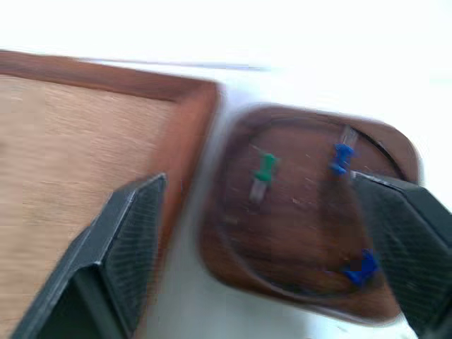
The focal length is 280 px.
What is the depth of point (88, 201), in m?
0.14
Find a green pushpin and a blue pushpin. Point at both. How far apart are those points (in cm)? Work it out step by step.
Green pushpin: at (263, 176), depth ≈ 14.3 cm
Blue pushpin: at (340, 165), depth ≈ 14.7 cm
Gap in the image plane ≈ 4.2 cm
Depth gap = 14.7 - 14.3 = 0.4 cm
Straight-line distance = sqrt(gap in the image plane^2 + depth gap^2) = sqrt(4.2^2 + 0.4^2) = 4.2 cm
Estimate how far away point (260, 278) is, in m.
0.12
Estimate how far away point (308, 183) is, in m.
0.14
